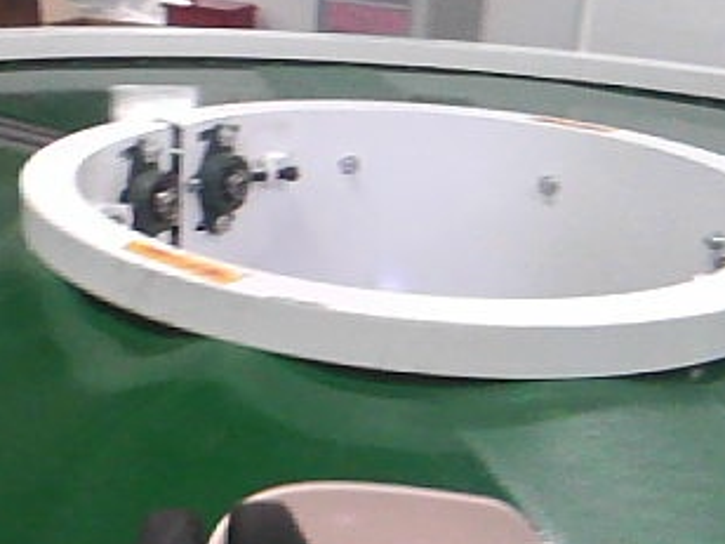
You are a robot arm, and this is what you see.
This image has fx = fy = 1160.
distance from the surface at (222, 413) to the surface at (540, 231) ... 25.9 in
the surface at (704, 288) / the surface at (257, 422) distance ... 11.6 in
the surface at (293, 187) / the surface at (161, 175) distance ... 7.9 in
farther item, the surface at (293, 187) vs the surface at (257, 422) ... the surface at (293, 187)
